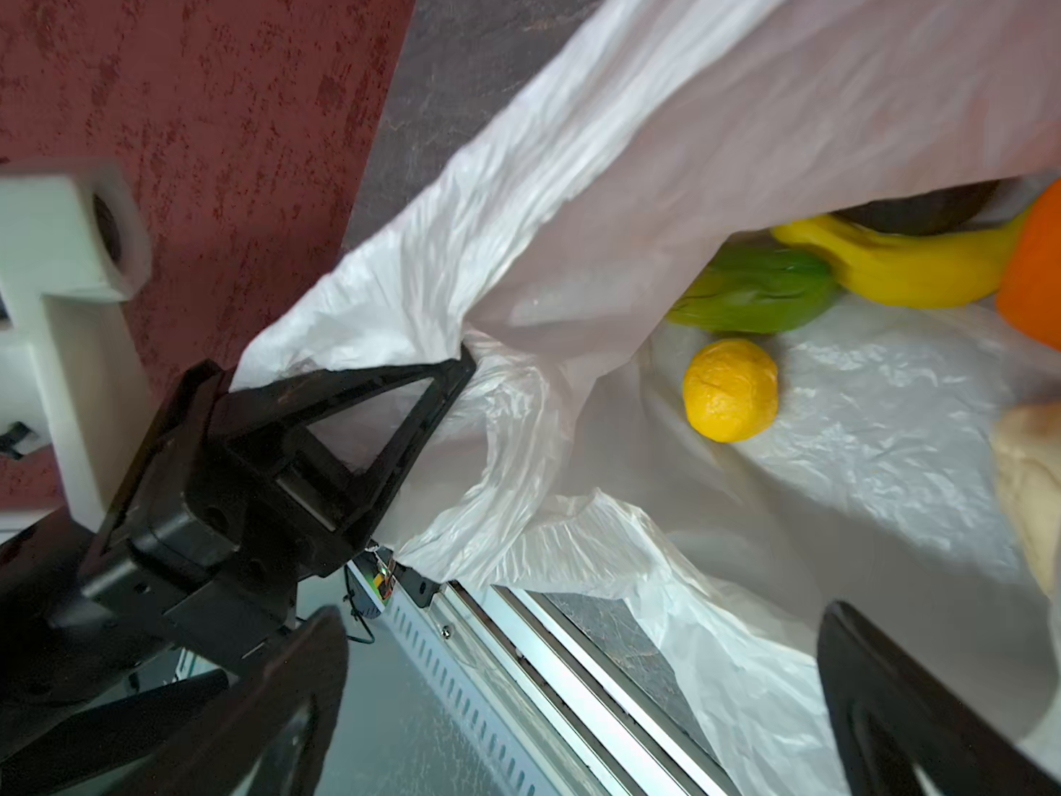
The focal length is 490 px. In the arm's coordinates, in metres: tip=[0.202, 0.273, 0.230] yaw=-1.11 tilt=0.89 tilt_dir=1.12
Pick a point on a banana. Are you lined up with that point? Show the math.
Banana: pixel (903, 272)
Spot straight below the gripper: (817, 529)
Offset right in the image ~ 0.052 m
Offset up in the image ~ 0.117 m
Image right, in the arm's axes = (cos(yaw), sin(yaw)) = (cos(-1.11), sin(-1.11)) = (0.445, -0.896)
Image up, in the arm's axes = (-sin(yaw), cos(yaw)) = (0.896, 0.445)
Move = offset right * image right + offset up * image up = 0.052 * (0.445, -0.896) + 0.117 * (0.896, 0.445) = (0.128, 0.005) m
Goal = tip + move = (0.202, 0.273) + (0.128, 0.005) = (0.330, 0.278) m
Distance to move = sqrt(0.128**2 + 0.005**2) = 0.128 m
Lined up (within 0.02 m)? 0.128 >= 0.02, so no
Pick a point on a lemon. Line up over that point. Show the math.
Lemon: pixel (729, 391)
Spot straight below the gripper: (817, 529)
Offset right in the image ~ -0.030 m
Offset up in the image ~ 0.068 m
Image right, in the arm's axes = (cos(yaw), sin(yaw)) = (cos(-1.11), sin(-1.11)) = (0.445, -0.896)
Image up, in the arm's axes = (-sin(yaw), cos(yaw)) = (0.896, 0.445)
Move = offset right * image right + offset up * image up = -0.030 * (0.445, -0.896) + 0.068 * (0.896, 0.445) = (0.048, 0.057) m
Goal = tip + move = (0.202, 0.273) + (0.048, 0.057) = (0.250, 0.330) m
Distance to move = sqrt(0.048**2 + 0.057**2) = 0.075 m
Lined up to begin with (within 0.02 m)? 0.075 >= 0.02, so no
